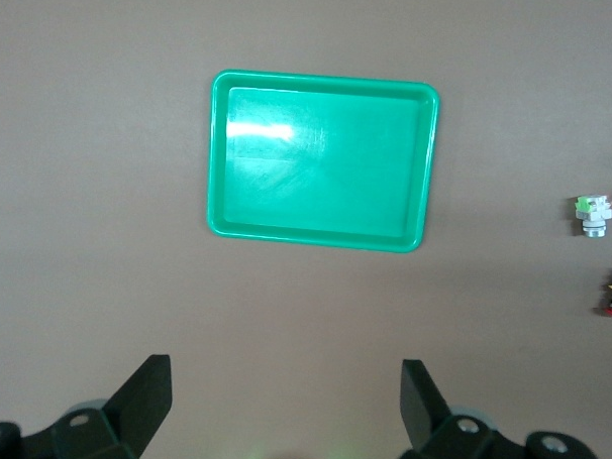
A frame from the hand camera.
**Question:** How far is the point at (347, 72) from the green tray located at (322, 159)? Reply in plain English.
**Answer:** In the real scene, the point at (347, 72) and the green tray located at (322, 159) are separated by 5.4 in, point to point.

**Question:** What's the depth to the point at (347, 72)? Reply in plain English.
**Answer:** In this image, the depth of the point at (347, 72) is roughly 23.2 in.

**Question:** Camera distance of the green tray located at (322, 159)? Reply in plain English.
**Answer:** The green tray located at (322, 159) appears at a camera distance of 24.2 in.

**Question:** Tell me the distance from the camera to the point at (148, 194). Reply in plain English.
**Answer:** Seen from the camera, the point at (148, 194) lies at a depth of 25.2 in.

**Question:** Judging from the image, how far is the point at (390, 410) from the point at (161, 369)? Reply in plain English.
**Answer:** The direct distance between the point at (390, 410) and the point at (161, 369) works out to 24.9 in.

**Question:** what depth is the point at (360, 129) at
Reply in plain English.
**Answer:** The z-distance from the camera to the point at (360, 129) is 23.7 in.

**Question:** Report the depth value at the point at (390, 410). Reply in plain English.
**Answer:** From the look of it, the point at (390, 410) is 26.6 in from the camera.

